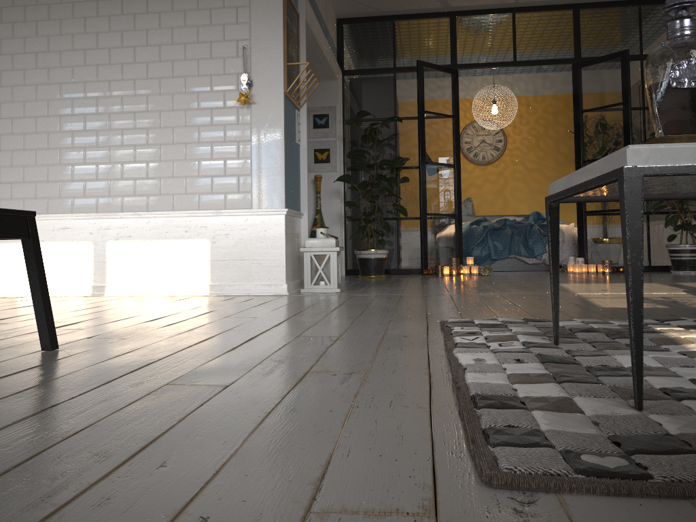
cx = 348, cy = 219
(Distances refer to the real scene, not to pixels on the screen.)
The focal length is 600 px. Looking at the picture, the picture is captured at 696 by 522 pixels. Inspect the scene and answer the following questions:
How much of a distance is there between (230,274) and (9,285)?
1.67 m

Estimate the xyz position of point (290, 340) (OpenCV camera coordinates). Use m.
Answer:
(-0.20, 0.43, 2.11)

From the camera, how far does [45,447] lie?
39.3 inches

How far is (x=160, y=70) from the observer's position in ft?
14.1

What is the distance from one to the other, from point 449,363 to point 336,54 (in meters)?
5.81

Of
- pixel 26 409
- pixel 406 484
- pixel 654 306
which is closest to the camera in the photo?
pixel 406 484

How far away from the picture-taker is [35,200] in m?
4.39

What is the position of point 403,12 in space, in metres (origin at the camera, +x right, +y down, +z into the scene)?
(0.64, -2.38, 6.89)

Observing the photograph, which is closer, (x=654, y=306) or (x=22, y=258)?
(x=654, y=306)

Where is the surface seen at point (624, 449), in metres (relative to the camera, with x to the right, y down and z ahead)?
(0.42, 0.35, 0.91)

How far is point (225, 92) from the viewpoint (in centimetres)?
425

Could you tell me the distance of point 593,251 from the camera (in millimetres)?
6476

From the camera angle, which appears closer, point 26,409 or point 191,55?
point 26,409

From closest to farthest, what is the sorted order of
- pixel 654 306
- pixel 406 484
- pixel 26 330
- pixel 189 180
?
1. pixel 406 484
2. pixel 26 330
3. pixel 654 306
4. pixel 189 180

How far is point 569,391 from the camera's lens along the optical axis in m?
1.24

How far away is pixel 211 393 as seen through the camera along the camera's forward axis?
1.36 meters

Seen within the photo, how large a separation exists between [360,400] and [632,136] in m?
5.83

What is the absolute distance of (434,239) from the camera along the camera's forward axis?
6489 mm

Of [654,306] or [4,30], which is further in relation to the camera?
[4,30]

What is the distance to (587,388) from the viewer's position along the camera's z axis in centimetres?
125

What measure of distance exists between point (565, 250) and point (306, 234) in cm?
362

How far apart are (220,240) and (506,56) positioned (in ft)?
13.8

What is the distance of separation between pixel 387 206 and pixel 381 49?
1817 mm
